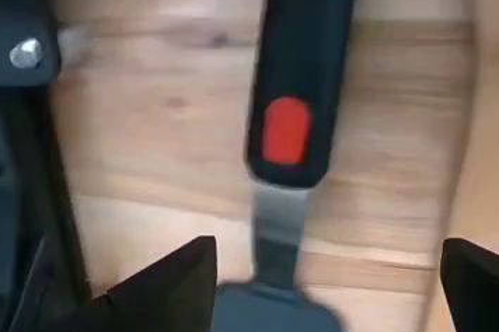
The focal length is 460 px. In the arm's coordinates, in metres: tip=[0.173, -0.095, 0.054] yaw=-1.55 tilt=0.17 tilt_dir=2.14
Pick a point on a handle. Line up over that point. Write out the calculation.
Handle: pixel (299, 74)
Where the gripper would land: (337, 161)
Gap right in the picture ≈ -0.011 m
Gap up in the picture ≈ 0.037 m
Picture right, in the arm's axes = (cos(yaw), sin(yaw)) = (cos(-1.55), sin(-1.55)) = (0.021, -1.000)
Picture up, in the arm's axes = (-sin(yaw), cos(yaw)) = (1.000, 0.021)
Move = gap right × picture right + gap up × picture up = -0.011 × (0.021, -1.000) + 0.037 × (1.000, 0.021) = (0.037, 0.012) m
Target = tip + move = (0.173, -0.095) + (0.037, 0.012) = (0.210, -0.083) m
Length of the move = √(0.037² + 0.012²) = 0.039 m
Lined up already (within 0.02 m)? 0.039 ≥ 0.02, so no
